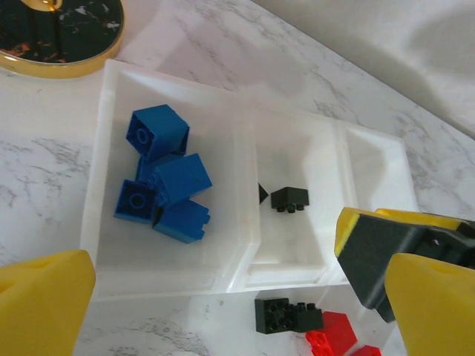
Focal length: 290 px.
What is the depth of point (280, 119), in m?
0.308
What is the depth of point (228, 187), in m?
0.260
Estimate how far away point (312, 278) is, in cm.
30.1
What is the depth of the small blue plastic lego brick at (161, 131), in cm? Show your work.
Physical size: about 5.7 cm
Edges: (126, 138), (189, 127)
Apparent size = sqrt((189 - 126)^2 + (138 - 127)^2) = 64 px
Depth = focal length * physical size / apparent size = 290 * 5.7 / 64 = 25.8 cm
